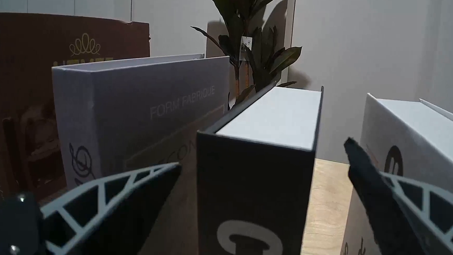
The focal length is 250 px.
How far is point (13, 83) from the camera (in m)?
0.146
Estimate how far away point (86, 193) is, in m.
0.072
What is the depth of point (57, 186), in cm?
18.6
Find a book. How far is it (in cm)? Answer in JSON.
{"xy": [256, 157], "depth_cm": 9.4}
